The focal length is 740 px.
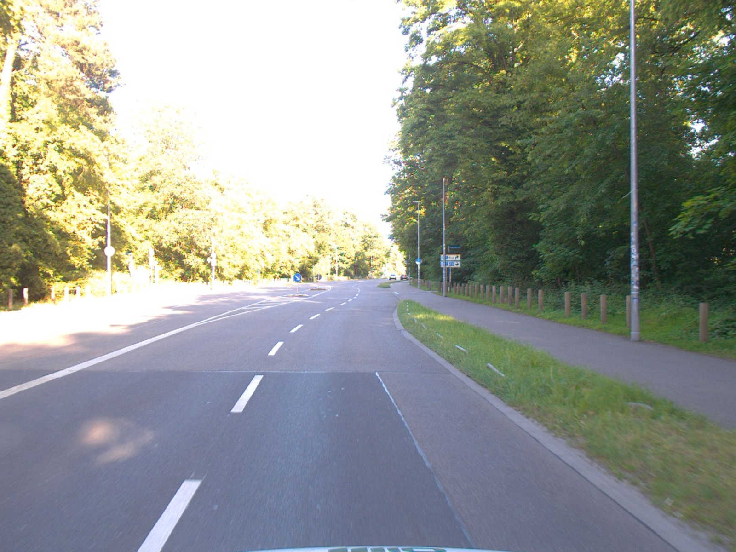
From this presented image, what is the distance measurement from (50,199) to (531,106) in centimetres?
2677

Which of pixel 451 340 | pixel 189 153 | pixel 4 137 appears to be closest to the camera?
pixel 451 340

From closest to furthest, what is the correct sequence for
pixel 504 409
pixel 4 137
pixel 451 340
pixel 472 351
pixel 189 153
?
1. pixel 504 409
2. pixel 472 351
3. pixel 451 340
4. pixel 4 137
5. pixel 189 153

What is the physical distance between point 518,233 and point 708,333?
20.8 metres

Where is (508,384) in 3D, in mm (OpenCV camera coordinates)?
(1831, 1348, 9764)

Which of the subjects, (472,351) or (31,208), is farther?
(31,208)

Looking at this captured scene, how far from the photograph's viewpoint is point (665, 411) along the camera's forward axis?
8063mm

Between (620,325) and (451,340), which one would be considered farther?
(620,325)

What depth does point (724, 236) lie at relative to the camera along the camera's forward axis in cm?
2353

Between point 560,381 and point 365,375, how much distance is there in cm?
323

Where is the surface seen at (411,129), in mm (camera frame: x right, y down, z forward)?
(2084, -6745, 35784)

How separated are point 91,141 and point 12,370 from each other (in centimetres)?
2872

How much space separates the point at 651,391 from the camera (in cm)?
897

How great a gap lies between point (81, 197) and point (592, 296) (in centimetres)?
2897

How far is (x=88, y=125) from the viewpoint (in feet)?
149

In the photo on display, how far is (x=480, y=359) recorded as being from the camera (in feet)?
39.5

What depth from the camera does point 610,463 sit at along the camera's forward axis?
6.29m

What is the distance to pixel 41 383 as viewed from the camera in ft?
34.2

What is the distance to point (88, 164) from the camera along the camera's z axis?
139 feet

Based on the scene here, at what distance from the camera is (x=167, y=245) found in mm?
73519

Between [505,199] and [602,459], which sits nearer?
[602,459]

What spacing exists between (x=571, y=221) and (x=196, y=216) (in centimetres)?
4518

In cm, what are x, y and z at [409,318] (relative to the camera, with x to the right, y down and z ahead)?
(133, 128, 2388)
